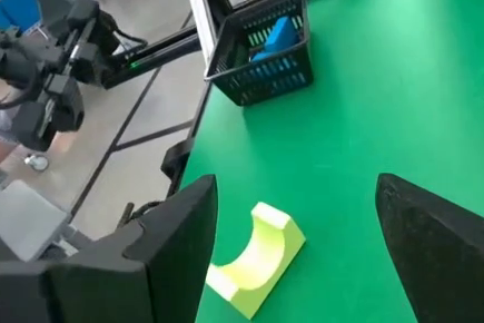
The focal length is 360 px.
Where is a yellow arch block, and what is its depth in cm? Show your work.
Location: (256, 258)
Opposite edges: (225, 299), (286, 213)
Size in the image = √((286 - 225)² + (299 - 213)²) = 105 px
Real size ≈ 6.0 cm
Distance = focal length · real size / size in the image = 360 · 6.0 / 105 = 20.6 cm
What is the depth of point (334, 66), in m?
0.37
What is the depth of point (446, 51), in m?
0.31
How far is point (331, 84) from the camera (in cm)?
34.8
